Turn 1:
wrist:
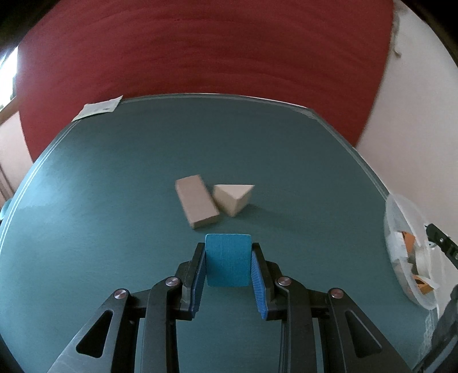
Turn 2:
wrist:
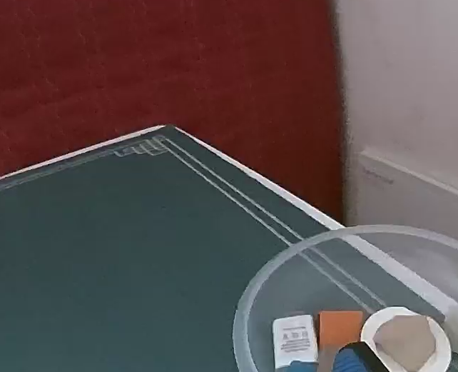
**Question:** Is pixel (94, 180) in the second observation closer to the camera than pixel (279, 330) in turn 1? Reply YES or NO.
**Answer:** NO

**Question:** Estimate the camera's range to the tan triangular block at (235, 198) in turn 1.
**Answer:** 159 mm

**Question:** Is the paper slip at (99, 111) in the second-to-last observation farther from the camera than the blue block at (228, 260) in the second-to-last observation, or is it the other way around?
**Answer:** the paper slip

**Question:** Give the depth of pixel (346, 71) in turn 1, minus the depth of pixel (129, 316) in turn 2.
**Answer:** 149 mm

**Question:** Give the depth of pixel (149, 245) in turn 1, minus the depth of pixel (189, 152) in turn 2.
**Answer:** -464 mm

